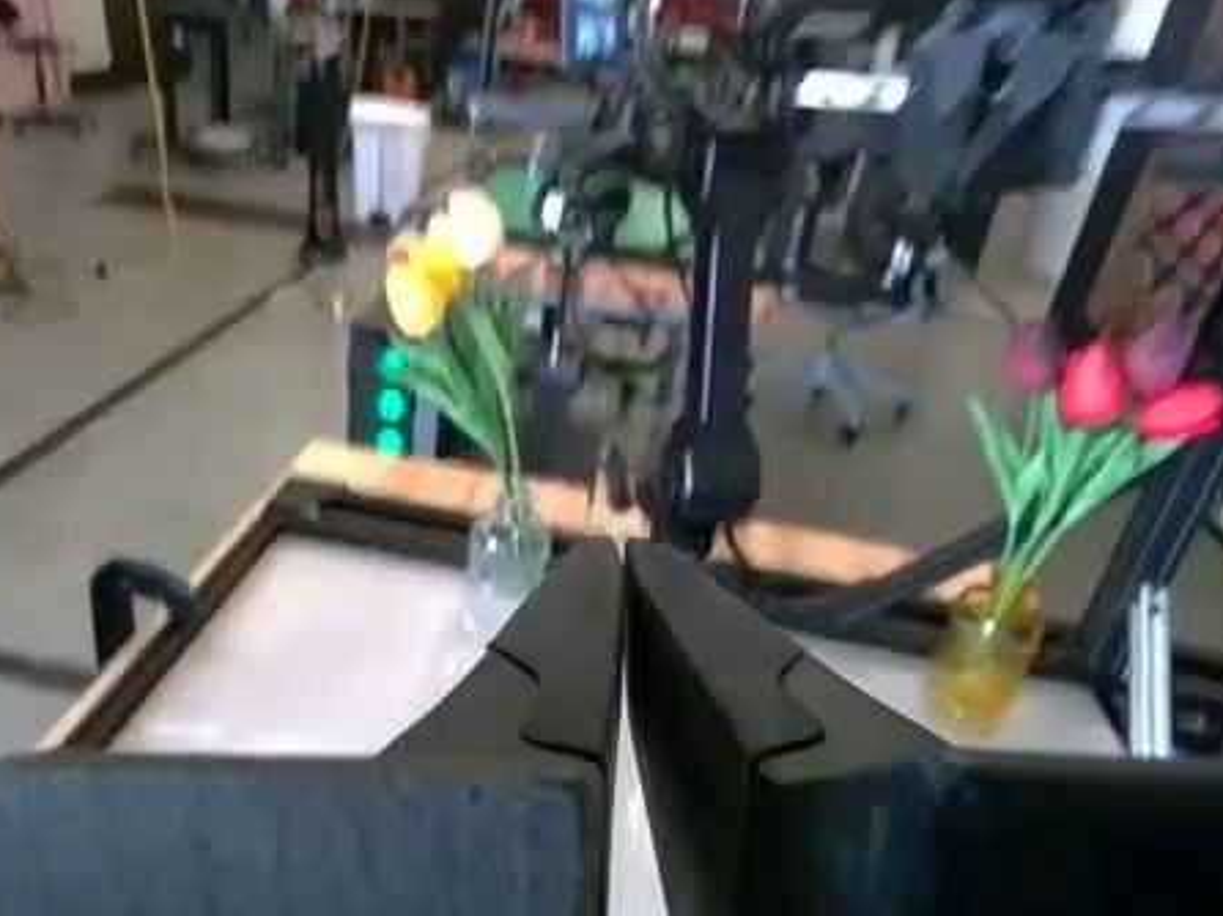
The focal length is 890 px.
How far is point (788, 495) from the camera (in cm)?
280.6
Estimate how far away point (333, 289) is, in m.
4.21
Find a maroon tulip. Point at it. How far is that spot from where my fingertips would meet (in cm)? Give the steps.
Where the fingertips would meet: pixel (628, 585), depth ≈ 11.0 cm
Maroon tulip: pixel (1158, 355), depth ≈ 52.6 cm
Ahead = object depth − fingertip depth = 52.6 − 11.0 = 41.6 cm
Right of the fingertips ≈ 35.6 cm
Down from the fingertips ≈ -6.4 cm
Distance = √(ahead² + right² + down²) = √(41.6² + 35.6² + (-6.4)²) = 55.1 cm
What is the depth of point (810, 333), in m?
3.90
